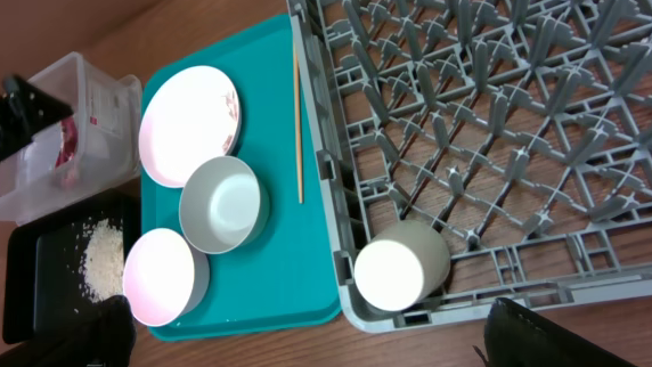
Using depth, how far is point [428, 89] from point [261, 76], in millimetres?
246 mm
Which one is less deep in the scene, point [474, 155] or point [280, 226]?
point [474, 155]
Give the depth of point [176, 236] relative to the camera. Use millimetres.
459 mm
